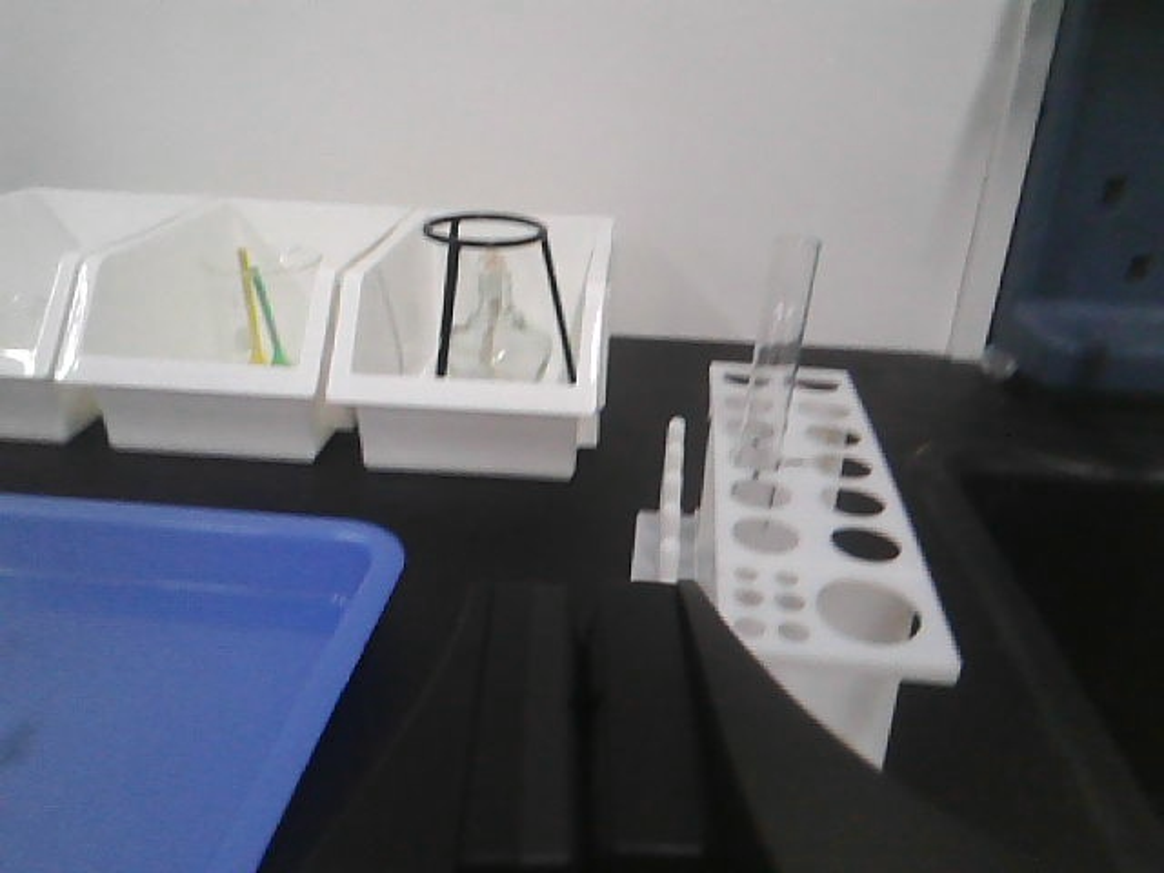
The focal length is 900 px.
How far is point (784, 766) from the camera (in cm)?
7.5
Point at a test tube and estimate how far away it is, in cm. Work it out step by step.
Position in the image: (777, 326)
Endpoints: (753, 349), (799, 357)
Size in the image = √((799 - 753)² + (357 - 349)²) = 47 px
Real size ≈ 1.9 cm
Depth = focal length · real size / size in the image = 900 · 1.9 / 47 = 36.4 cm
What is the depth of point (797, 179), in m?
0.741
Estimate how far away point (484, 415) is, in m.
0.533
